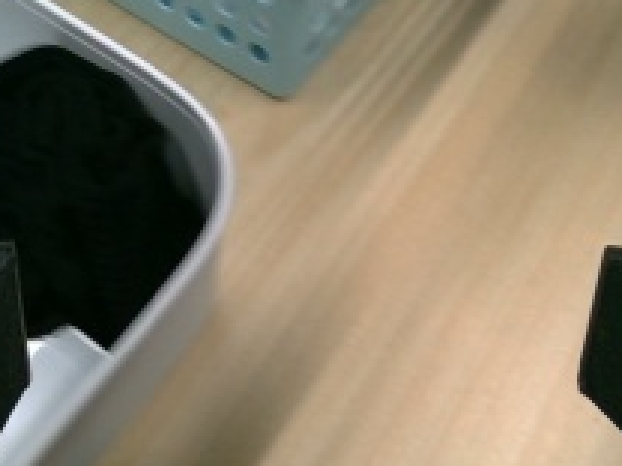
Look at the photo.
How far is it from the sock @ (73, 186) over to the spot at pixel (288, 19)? Approximately 4.2 inches
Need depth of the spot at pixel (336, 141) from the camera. Approximately 10.4 inches
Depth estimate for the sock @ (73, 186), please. Approximately 6.1 inches
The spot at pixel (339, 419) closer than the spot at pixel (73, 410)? No
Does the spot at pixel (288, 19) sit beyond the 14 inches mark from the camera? No
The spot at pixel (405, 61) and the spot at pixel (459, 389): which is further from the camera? The spot at pixel (405, 61)
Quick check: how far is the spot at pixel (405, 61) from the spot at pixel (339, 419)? Approximately 6.2 inches
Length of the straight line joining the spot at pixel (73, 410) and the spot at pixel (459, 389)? Approximately 5.4 inches
